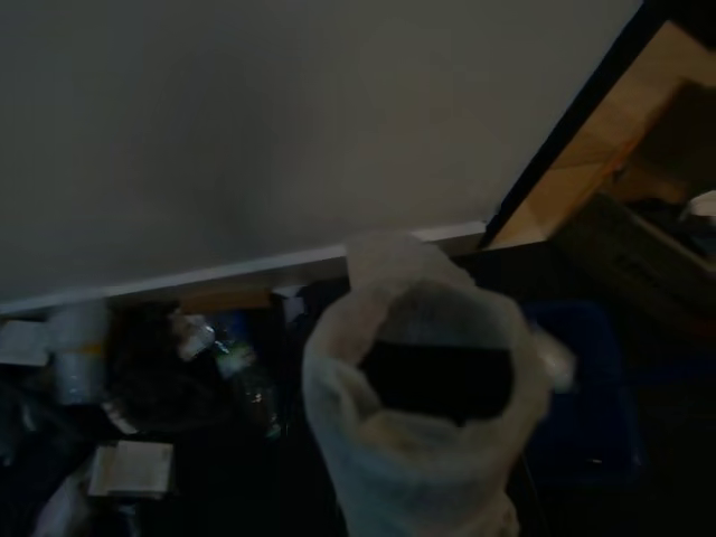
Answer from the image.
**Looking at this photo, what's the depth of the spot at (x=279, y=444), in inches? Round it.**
Looks like 25in.

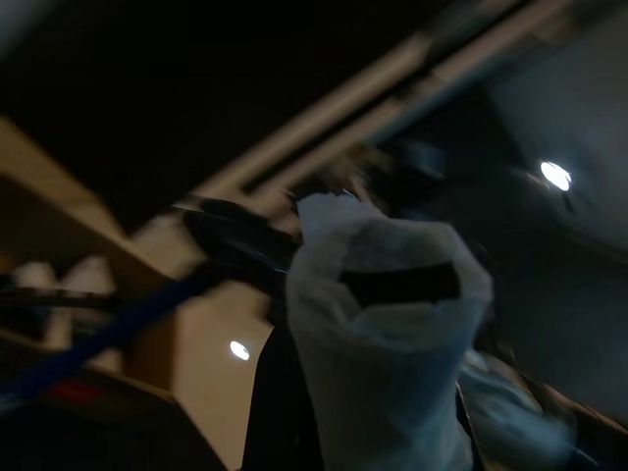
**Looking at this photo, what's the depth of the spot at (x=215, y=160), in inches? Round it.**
Looks like 39in.

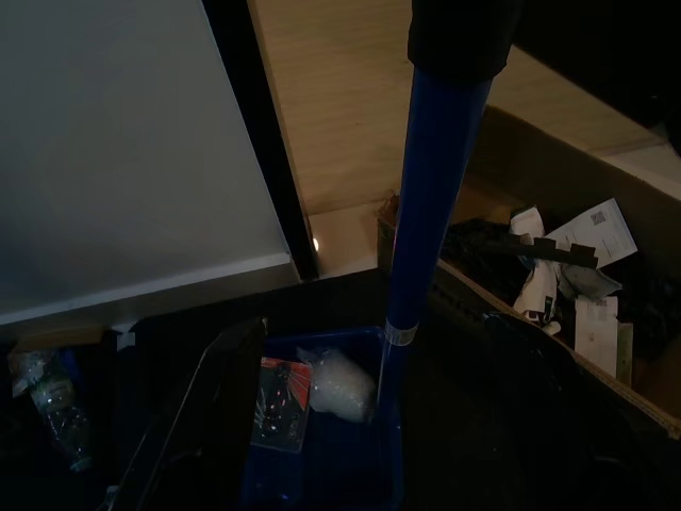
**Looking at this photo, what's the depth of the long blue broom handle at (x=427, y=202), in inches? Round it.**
Looks like 5in.

